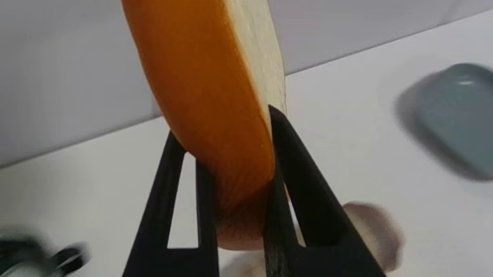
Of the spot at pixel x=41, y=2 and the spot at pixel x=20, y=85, the spot at pixel x=20, y=85 is lower.
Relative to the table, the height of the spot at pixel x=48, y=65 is 4.7 inches.
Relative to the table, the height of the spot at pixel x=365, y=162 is 0.0 inches.
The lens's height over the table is 15.7 inches.
